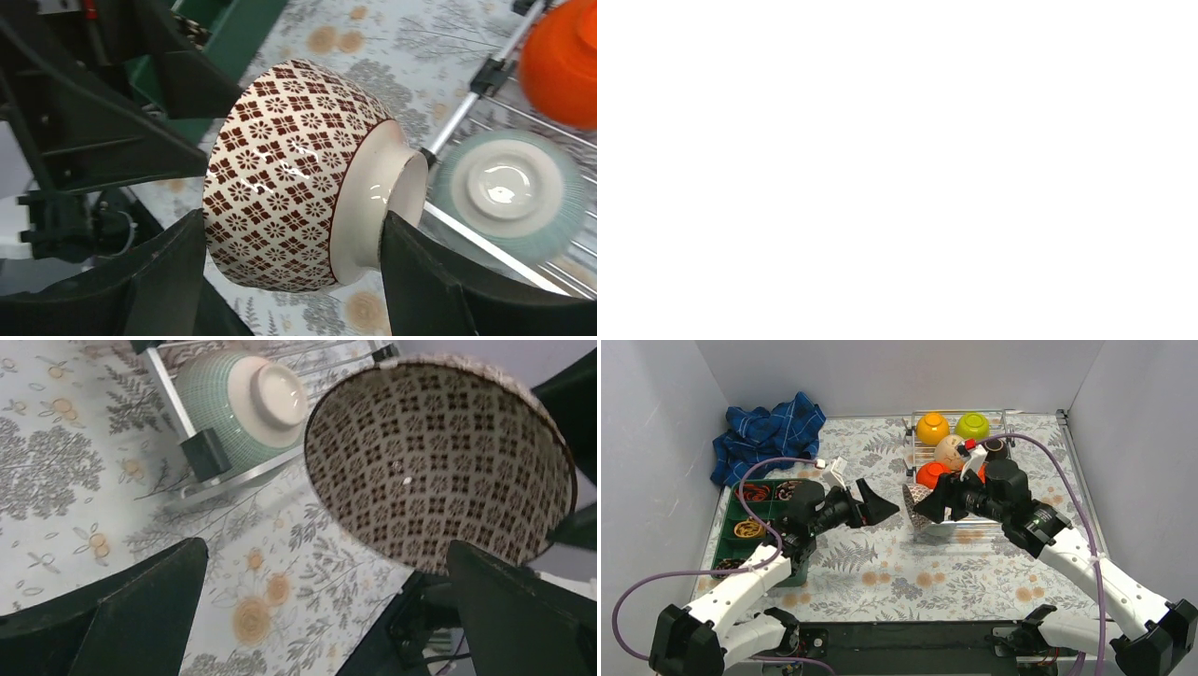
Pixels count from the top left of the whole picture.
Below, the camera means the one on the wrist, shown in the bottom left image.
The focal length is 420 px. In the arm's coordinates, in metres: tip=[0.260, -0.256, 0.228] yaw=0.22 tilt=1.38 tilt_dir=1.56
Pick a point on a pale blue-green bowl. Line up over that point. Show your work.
Pale blue-green bowl: at (248, 401)
Spot straight below the gripper: (93, 601)
Gap right in the image ≈ 0.036 m
Gap up in the image ≈ 0.132 m
Image right, in the arm's axes = (cos(yaw), sin(yaw)) = (cos(0.22), sin(0.22)) = (0.976, 0.218)
Image up, in the arm's axes = (-sin(yaw), cos(yaw)) = (-0.218, 0.976)
Move = gap right × image right + gap up × image up = 0.036 × (0.976, 0.218) + 0.132 × (-0.218, 0.976) = (0.006, 0.137) m
Goal = tip + move = (0.260, -0.256) + (0.006, 0.137) = (0.266, -0.119) m
Length of the move = √(0.006² + 0.137²) = 0.137 m
Lined up to begin with (within 0.02 m)? 0.137 ≥ 0.02, so no
